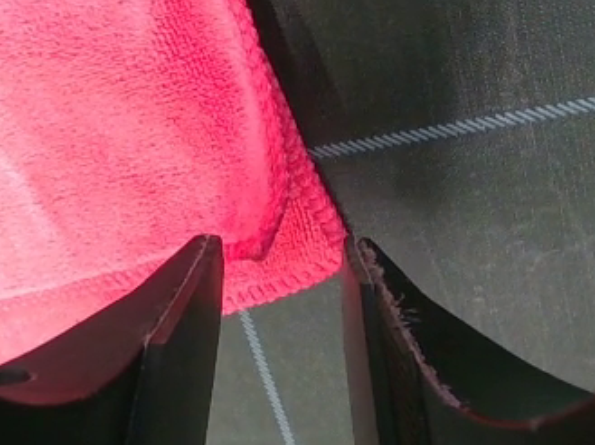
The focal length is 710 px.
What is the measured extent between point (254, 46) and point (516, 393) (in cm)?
10.1

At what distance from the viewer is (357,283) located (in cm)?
12.2

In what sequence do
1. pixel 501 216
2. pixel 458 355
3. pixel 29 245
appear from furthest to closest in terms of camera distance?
pixel 29 245 > pixel 501 216 > pixel 458 355

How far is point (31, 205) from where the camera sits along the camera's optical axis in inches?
7.58

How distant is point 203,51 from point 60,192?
6.1 cm

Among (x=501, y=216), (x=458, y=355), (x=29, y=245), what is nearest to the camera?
(x=458, y=355)

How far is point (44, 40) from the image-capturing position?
0.165m

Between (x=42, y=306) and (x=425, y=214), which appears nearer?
(x=425, y=214)

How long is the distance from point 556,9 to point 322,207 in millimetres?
66

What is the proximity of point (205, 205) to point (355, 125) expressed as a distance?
43mm

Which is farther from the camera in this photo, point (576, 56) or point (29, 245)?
point (29, 245)

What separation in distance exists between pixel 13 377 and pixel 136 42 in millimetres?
103

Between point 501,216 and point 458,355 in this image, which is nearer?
point 458,355

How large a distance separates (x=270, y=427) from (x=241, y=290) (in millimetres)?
49

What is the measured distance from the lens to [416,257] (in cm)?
16.9

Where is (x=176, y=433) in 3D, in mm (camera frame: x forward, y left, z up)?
(93, 16, -27)

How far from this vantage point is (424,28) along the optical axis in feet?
0.471

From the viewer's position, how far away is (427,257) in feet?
0.551

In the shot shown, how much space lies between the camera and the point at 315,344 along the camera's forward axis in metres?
0.189

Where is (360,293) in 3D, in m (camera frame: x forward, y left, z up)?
(0.117, -0.010, -0.012)

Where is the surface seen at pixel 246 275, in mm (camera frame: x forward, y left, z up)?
(180, 13, -13)

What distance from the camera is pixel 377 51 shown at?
0.149 m

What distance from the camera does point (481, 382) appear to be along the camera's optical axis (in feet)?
0.258
